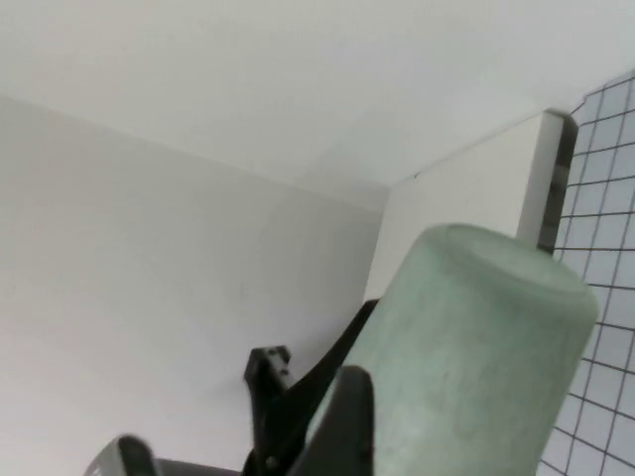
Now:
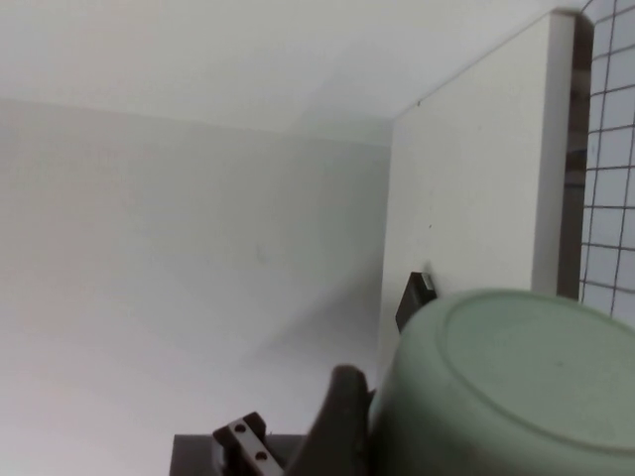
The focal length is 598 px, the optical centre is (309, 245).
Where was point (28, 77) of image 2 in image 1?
[67, 86]
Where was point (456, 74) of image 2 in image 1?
[454, 154]
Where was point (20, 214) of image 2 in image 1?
[27, 209]
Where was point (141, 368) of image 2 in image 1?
[109, 377]
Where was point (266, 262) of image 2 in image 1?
[249, 297]
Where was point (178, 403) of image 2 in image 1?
[138, 418]
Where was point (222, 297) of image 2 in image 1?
[201, 323]
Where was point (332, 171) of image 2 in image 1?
[326, 224]
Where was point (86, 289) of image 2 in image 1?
[74, 291]
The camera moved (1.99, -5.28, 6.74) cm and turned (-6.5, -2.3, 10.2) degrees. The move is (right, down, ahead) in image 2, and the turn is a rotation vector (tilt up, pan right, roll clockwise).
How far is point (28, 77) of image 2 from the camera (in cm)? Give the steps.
In image 1: (67, 86)
Lens distortion: small
With the camera's turn undone = (67, 86) rotated by (6.5, 2.3, -10.2) degrees = (56, 59)
Shift in x = 56 - 28 = 28 px
Pixels from centre = 56 - 309 = -253 px
Depth = (focal length * move right - pixels from centre * move ahead) / shift = (598 * 1.99 - (-253) * 6.74) / 28 = (1190.02 - (-1705.22)) / 28 = 2895.24 / 28 = 103.4 cm
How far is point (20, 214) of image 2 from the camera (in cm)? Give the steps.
In image 1: (27, 209)
Lens distortion: small
With the camera's turn undone = (27, 209) rotated by (6.5, 2.3, -10.2) degrees = (46, 190)
Shift in x = 46 - 20 = 26 px
Pixels from centre = 46 - 309 = -263 px
Depth = (focal length * move right - pixels from centre * move ahead) / shift = (598 * 1.99 - (-263) * 6.74) / 26 = (1190.02 - (-1772.62)) / 26 = 2962.64 / 26 = 113.9 cm
